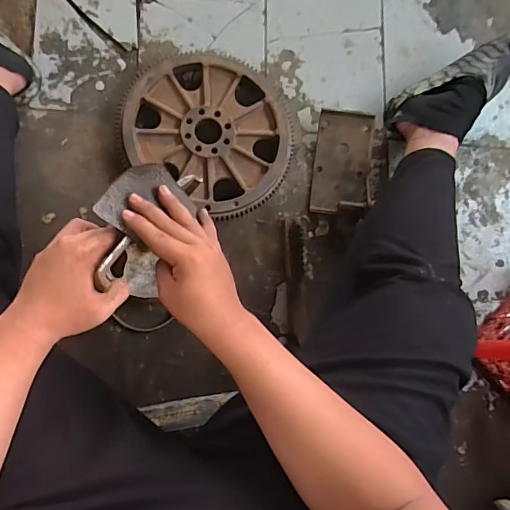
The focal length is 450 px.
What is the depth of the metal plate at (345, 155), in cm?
87.8
